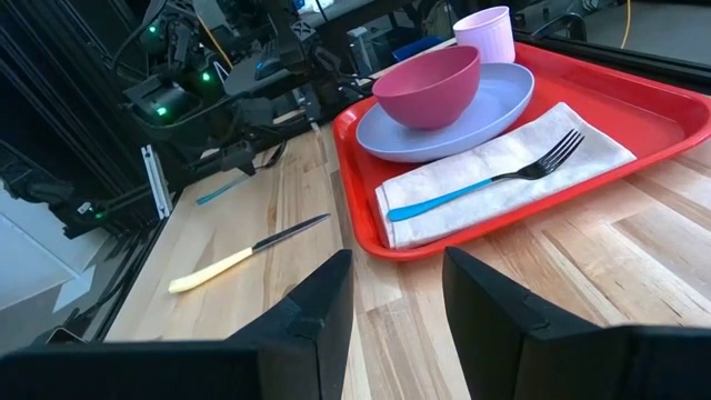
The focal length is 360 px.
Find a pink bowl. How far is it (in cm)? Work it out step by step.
Position in the image: (426, 90)
Endpoints: (384, 107), (479, 75)
Apparent size = √((479 - 384)² + (107 - 75)²) = 100 px
Real size ≈ 12.3 cm
Distance = focal length × real size / apparent size = 360 × 12.3 / 100 = 44.3 cm
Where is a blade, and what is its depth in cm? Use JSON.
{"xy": [309, 222], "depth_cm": 46.2}
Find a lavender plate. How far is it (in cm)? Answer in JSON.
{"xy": [497, 100], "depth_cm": 49.7}
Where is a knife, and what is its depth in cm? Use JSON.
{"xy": [183, 283], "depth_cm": 43.9}
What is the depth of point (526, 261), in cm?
29.0
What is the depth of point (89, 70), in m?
0.607
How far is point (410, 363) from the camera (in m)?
0.260
